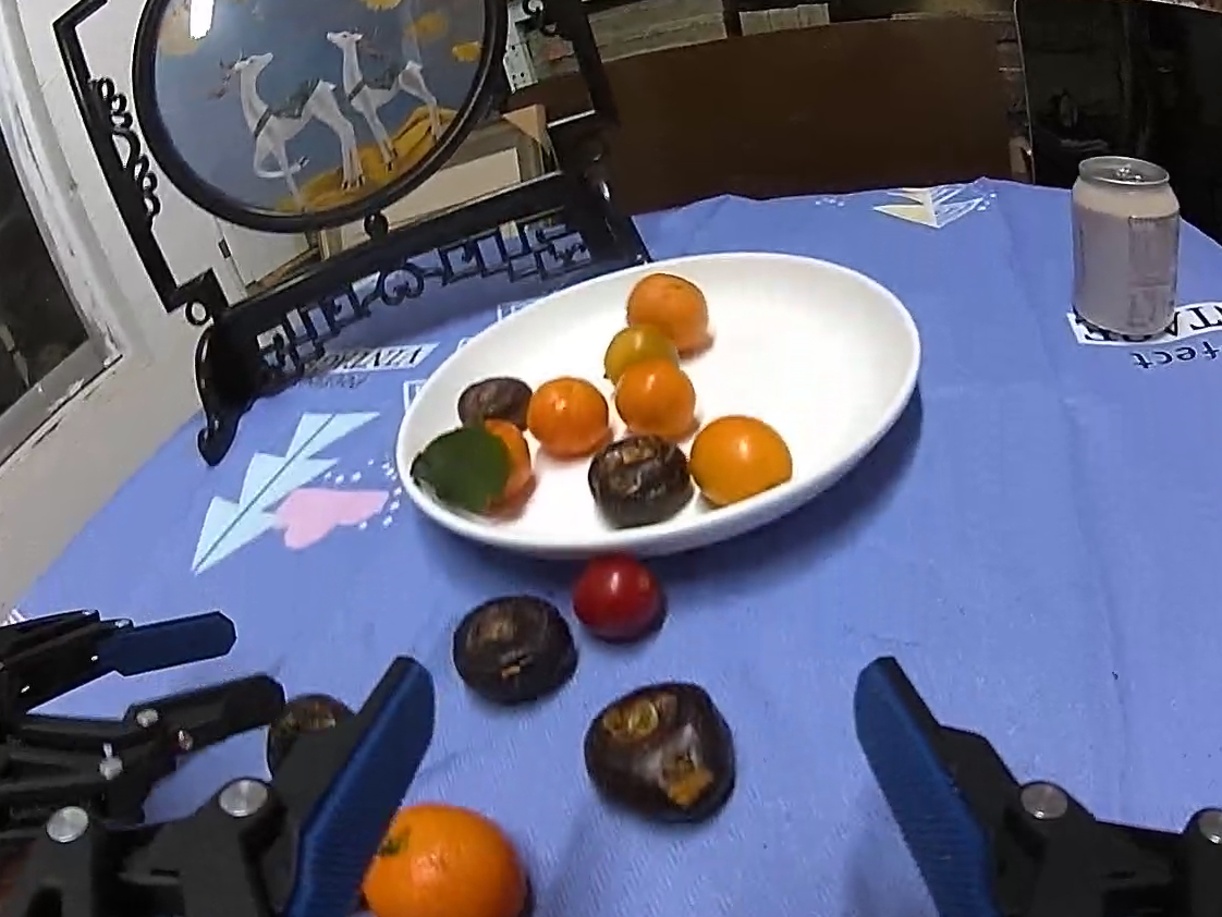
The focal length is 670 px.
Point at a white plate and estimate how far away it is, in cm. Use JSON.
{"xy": [860, 319], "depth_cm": 32.3}
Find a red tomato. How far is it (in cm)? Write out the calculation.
Position in the image: (618, 597)
Opposite edges: (572, 600), (664, 600)
Apparent size = 664 - 572 = 92 px
Actual size ~ 3.1 cm
Distance = focal length * actual size / apparent size = 670 * 3.1 / 92 = 22.6 cm
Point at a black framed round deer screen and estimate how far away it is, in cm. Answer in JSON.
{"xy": [316, 31], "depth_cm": 36.5}
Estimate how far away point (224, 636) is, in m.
0.227
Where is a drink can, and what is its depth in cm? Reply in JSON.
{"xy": [1127, 243], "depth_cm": 25.6}
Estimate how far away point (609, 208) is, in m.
0.460
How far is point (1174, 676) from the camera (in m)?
0.150
